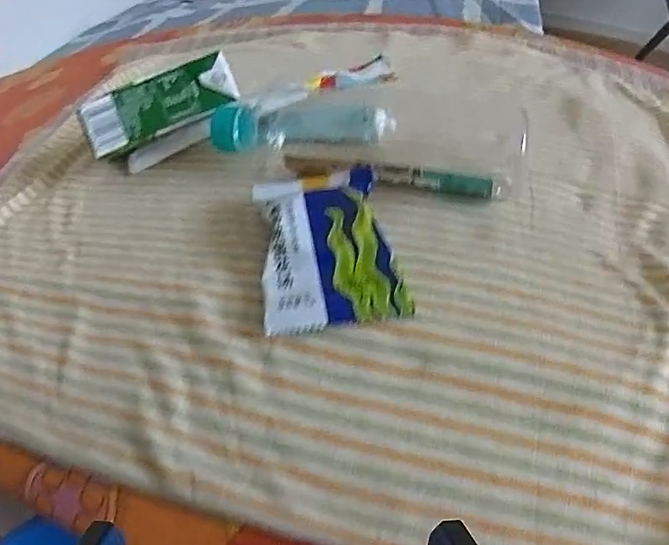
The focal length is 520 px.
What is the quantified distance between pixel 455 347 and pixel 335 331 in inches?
2.08

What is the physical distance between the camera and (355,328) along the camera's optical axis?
227mm

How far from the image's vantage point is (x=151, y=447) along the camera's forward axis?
0.639 ft

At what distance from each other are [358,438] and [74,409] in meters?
0.13

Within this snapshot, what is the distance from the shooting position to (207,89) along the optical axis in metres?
0.33

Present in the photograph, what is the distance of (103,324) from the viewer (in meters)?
0.25

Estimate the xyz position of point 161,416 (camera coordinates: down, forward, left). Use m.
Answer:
(0.059, 0.205, 0.073)

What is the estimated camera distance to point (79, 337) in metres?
0.24

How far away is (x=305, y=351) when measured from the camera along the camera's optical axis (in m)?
0.22

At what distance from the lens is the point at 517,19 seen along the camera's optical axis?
2.095 ft

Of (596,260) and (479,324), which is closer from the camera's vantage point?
(479,324)

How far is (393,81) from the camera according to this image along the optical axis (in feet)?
1.34

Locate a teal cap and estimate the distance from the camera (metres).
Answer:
(233,128), 0.305 metres

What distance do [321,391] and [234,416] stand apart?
1.46 inches

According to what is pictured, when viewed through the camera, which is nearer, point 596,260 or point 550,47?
point 596,260

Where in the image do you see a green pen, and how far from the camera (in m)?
(422,177), 0.281 m

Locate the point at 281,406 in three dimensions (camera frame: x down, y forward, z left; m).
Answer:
(0.054, 0.203, 0.021)

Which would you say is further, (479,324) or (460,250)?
(460,250)

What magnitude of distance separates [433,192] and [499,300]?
8.8cm
